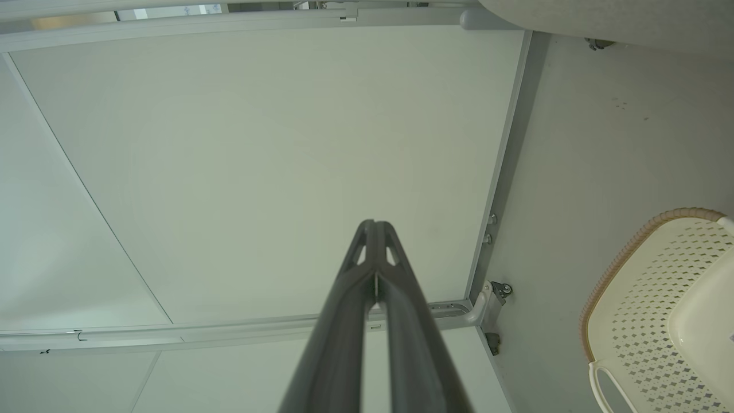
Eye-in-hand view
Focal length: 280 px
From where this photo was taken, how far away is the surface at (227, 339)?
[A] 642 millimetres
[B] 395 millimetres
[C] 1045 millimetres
[C] 1045 millimetres
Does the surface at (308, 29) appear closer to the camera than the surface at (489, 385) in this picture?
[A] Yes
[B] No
[A] Yes
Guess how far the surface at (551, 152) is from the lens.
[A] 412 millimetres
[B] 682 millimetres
[B] 682 millimetres
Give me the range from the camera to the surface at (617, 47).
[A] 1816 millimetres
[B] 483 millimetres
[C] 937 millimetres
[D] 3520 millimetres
[B] 483 millimetres
